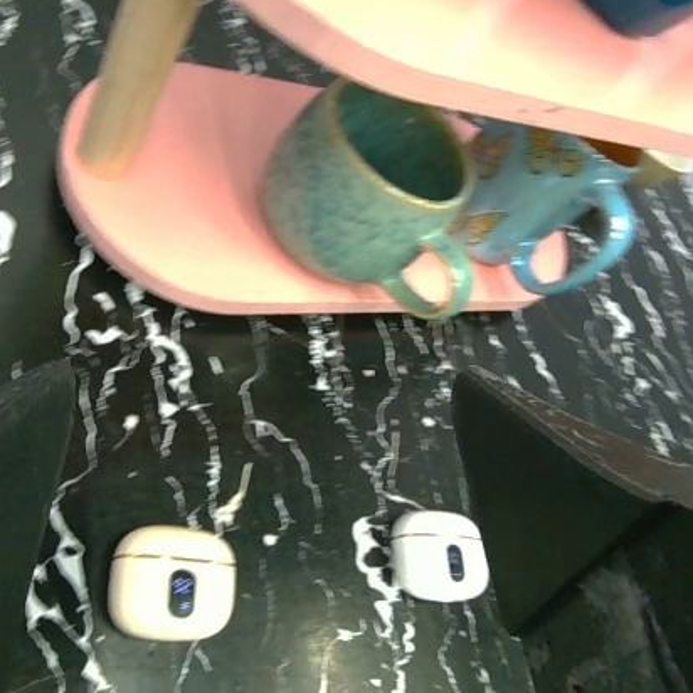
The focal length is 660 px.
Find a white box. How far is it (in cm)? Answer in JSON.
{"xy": [438, 555], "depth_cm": 33.6}
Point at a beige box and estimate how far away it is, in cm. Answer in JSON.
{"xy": [170, 581], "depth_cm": 27.3}
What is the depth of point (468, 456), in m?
0.138
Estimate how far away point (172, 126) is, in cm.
39.5
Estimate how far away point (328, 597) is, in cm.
32.4
